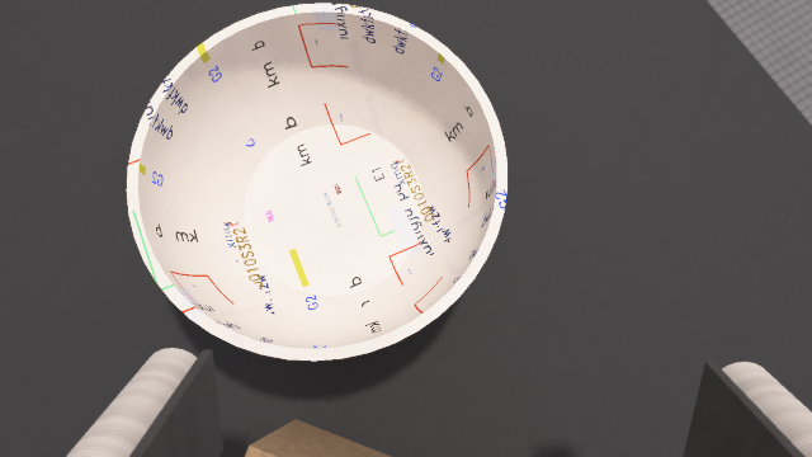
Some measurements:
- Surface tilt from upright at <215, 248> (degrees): 38 deg
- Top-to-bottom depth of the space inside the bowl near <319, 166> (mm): 42 mm
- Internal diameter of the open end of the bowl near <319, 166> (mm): 105 mm
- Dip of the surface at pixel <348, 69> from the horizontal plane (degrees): 62 deg
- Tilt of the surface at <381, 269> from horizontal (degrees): 0 deg
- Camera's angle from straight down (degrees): 15 deg
